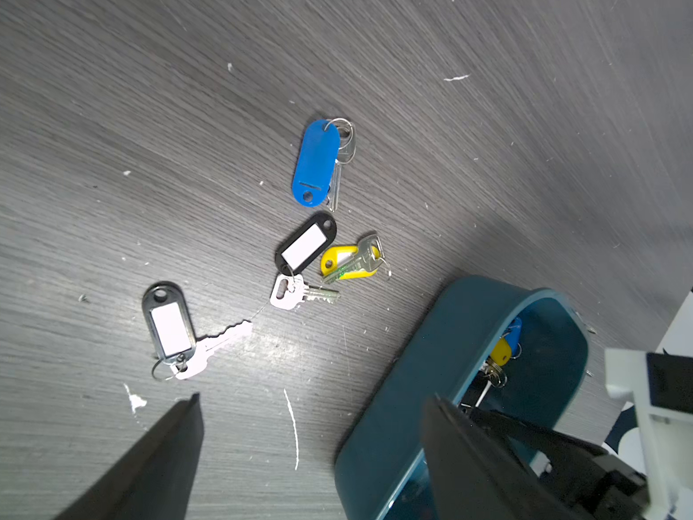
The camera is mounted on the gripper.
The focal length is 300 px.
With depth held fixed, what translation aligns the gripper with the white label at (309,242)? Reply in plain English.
0.3 centimetres to the right and 0.4 centimetres up in the gripper's frame.

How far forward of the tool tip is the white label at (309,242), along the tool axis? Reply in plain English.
Close to 11.5 centimetres.

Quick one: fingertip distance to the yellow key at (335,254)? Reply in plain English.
The yellow key at (335,254) is 12.5 centimetres away.

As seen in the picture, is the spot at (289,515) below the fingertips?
Yes.

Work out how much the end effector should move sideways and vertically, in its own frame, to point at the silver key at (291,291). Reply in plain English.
The sideways and vertical offset from the gripper's axis to the silver key at (291,291) is 0.9 centimetres to the left and 2.6 centimetres down.

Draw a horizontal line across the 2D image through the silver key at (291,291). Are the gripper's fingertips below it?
Yes.

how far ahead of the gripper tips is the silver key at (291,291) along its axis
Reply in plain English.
That'd be 10.6 centimetres.

